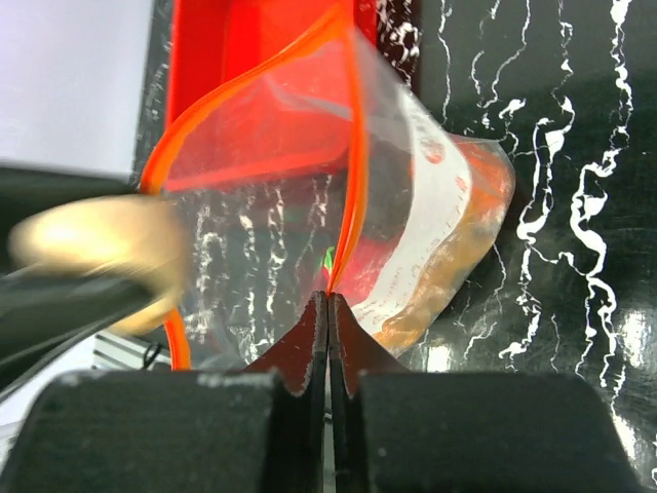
Prompt: Find out if the surface at (107, 277) is farther than 0.3 meters from the camera
Return JSON.
Response: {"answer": false}

Prompt: Estimate depth: the surface at (360, 32). In m, please. A rough figure will do. Return JSON.
Response: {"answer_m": 0.40}

Prompt: camera to the surface at (529, 337) distance pls
In m, please. A rough figure will do. Return JSON.
Response: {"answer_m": 0.33}

Prompt: Quick one: depth of the surface at (311, 335)? In m, please. A rough figure will do. Return JSON.
Response: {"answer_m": 0.10}

Prompt: Measure the straight-line distance from the surface at (629, 196) to the surface at (529, 337). In m, please. A rough figure will do. Return JSON.
Response: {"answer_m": 0.13}

Prompt: Depth to the surface at (90, 291), please. In m, please. A rough figure will do. Return JSON.
Response: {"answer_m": 0.10}

Prompt: am i right that the surface at (629, 196) is further from camera than the surface at (67, 28)
Return JSON.
Response: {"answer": false}

Prompt: How far is the surface at (107, 277) from the surface at (67, 28)? In m, please. A rough figure will do. Return JSON.
Response: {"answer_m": 0.76}

